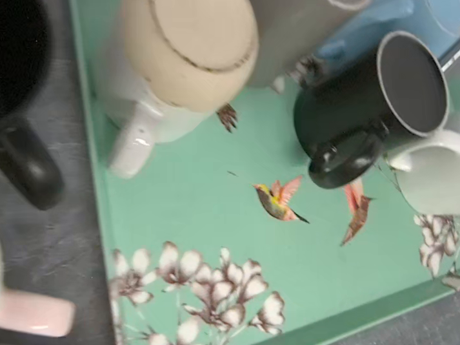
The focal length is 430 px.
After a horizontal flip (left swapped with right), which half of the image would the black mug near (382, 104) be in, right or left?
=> left
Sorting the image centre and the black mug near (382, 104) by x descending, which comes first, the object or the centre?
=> the object
